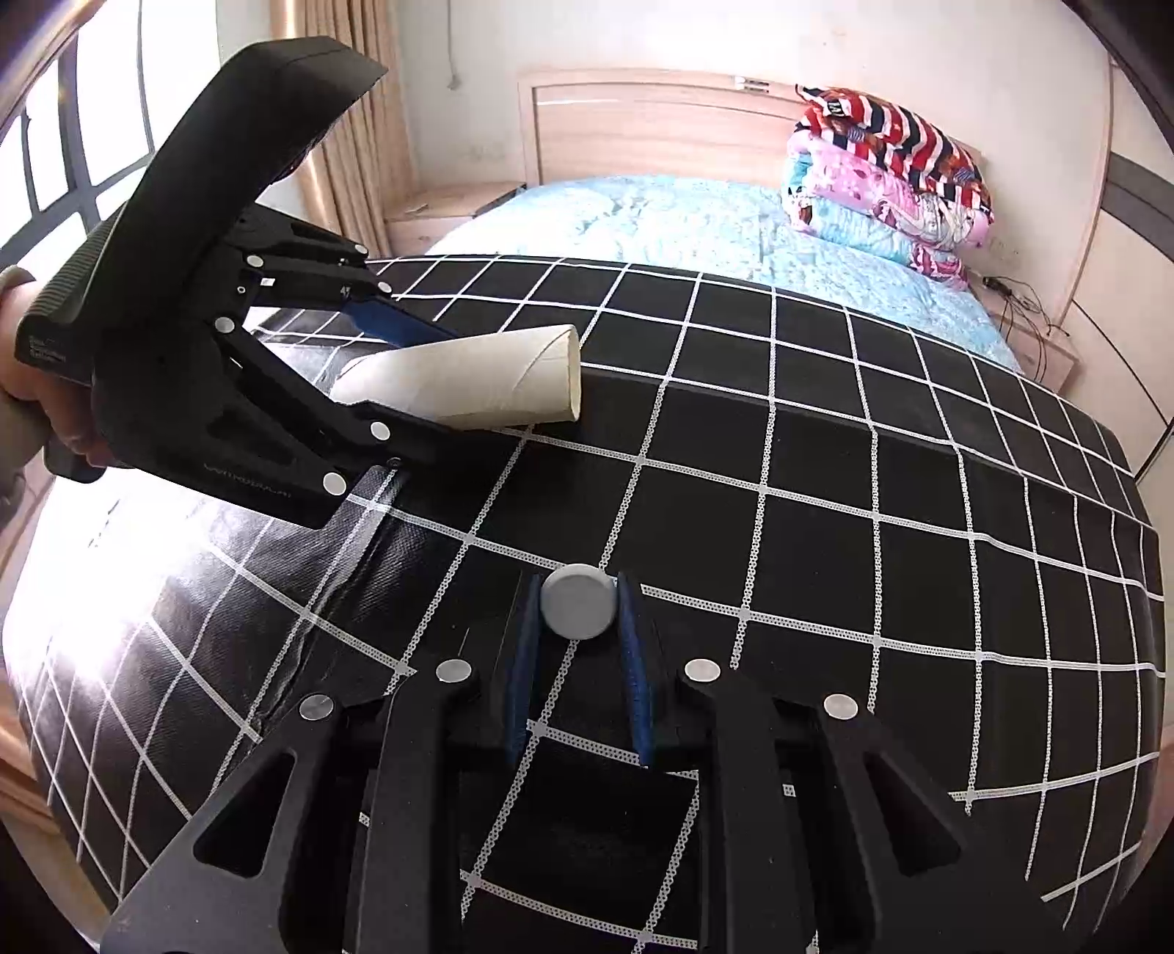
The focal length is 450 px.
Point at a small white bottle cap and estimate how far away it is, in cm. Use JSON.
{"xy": [579, 602], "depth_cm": 10.9}
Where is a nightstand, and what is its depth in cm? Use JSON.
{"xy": [447, 213], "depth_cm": 120.4}
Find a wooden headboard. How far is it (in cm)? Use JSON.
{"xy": [660, 118], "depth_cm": 106.8}
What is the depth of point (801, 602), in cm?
11.3
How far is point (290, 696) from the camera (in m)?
0.102
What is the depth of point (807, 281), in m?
0.734
